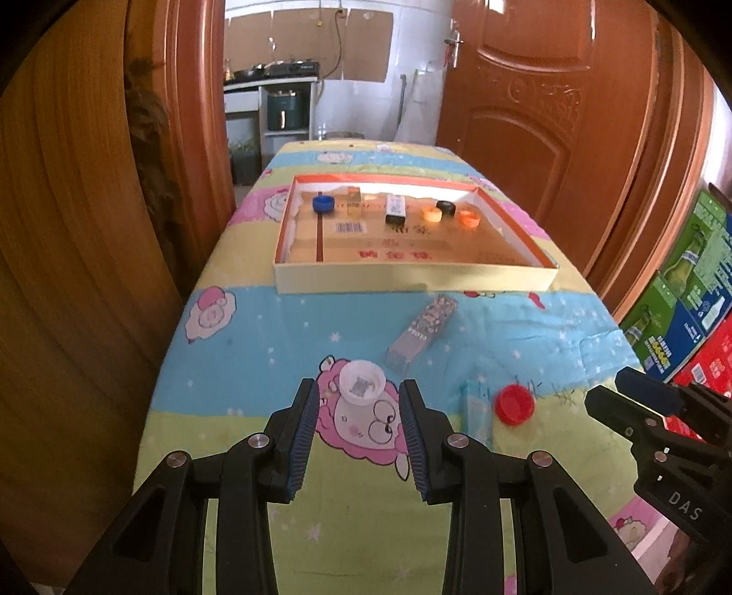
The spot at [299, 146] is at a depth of 65.0 cm.
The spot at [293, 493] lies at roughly 6.6 cm from the camera.
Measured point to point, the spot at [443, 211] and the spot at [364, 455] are 34.4 cm apart.
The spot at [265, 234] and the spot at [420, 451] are 30.4 cm apart.
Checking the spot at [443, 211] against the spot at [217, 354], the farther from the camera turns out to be the spot at [443, 211].
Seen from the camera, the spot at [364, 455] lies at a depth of 15.7 cm.
